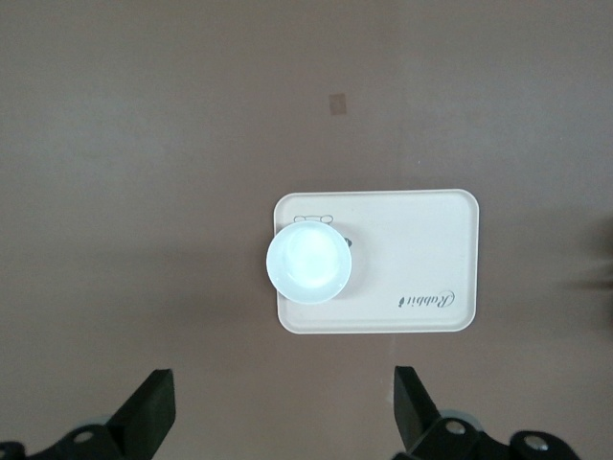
**What depth would a depth sensor at the camera report for the white bowl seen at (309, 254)? Use inches. Answer in a sentence.**
The white bowl sits about 21.9in away.

**In this wrist-cam shot, is the white bowl right of the fingers? True or false?**
True

